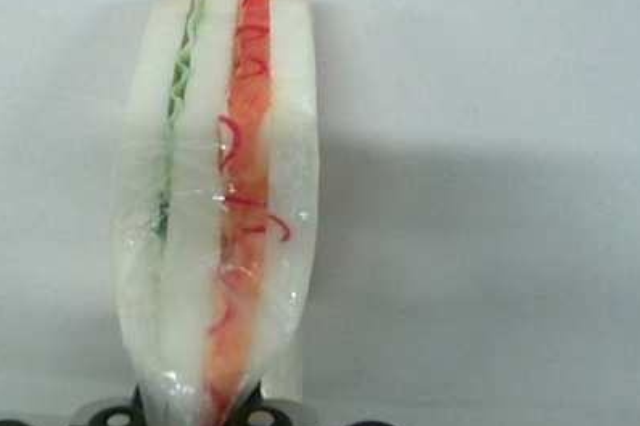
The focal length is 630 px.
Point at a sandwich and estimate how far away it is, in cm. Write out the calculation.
Location: (217, 261)
Endpoints: (117, 216), (318, 223)
Size in pixels = √((318 - 117)² + (223 - 216)²) = 201 px
True size ≈ 4.7 cm
Depth = focal length · true size / size in pixels = 630 · 4.7 / 201 = 14.7 cm
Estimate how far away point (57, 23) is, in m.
0.222
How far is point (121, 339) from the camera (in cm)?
25.0
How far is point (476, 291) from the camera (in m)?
0.245
